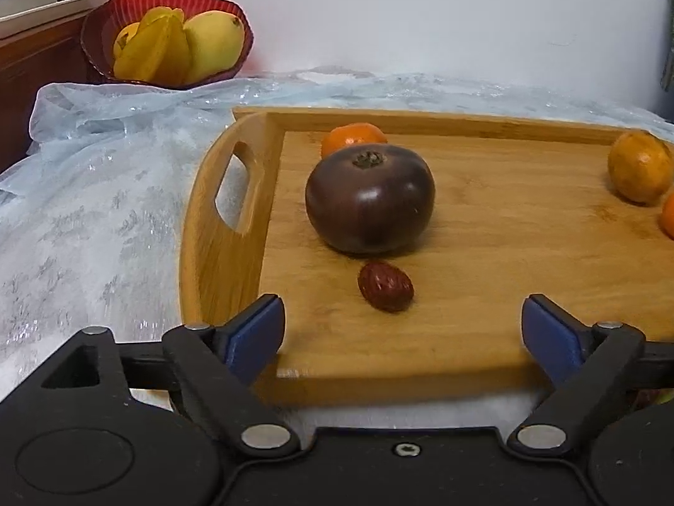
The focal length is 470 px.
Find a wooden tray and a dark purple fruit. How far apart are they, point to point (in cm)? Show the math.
Wooden tray: at (529, 214), depth ≈ 28.6 cm
Dark purple fruit: at (368, 197), depth ≈ 21.3 cm
Gap in the image plane ≈ 9.5 cm
Depth gap = 28.6 − 21.3 = 7.3 cm
Total distance = √(gap in the image plane² + depth gap²) = √(9.5² + 7.3²) = 12.0 cm
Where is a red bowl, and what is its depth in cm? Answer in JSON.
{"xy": [99, 32], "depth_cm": 45.0}
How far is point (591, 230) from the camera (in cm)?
27.6
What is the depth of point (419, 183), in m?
0.226
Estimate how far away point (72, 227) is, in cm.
23.7
